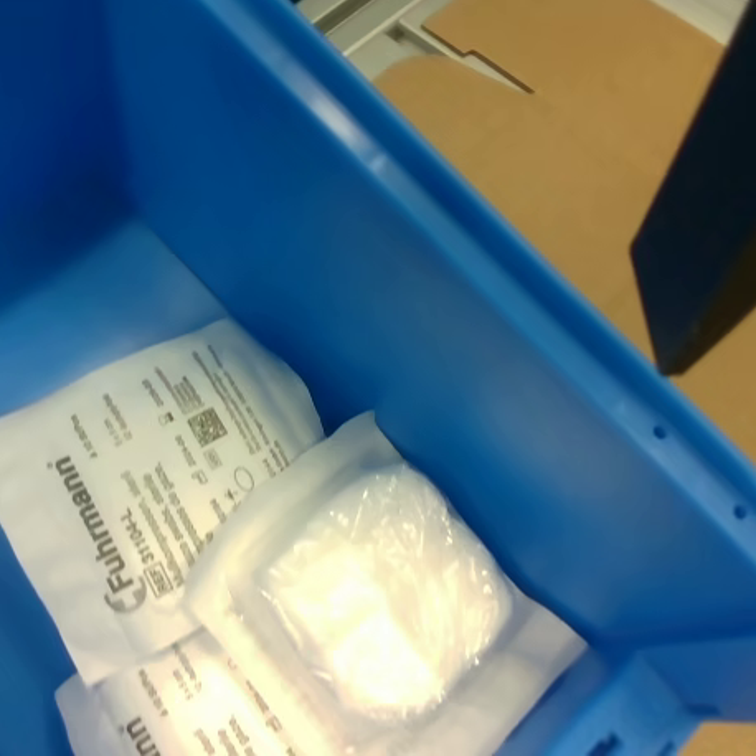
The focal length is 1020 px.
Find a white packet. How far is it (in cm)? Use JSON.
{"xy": [109, 482], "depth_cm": 25.0}
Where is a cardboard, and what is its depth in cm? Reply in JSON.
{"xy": [571, 154], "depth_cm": 38.3}
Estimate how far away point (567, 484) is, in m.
0.226
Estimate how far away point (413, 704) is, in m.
0.251
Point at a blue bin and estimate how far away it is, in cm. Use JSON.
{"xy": [157, 154], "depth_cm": 27.8}
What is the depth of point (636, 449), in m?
0.195
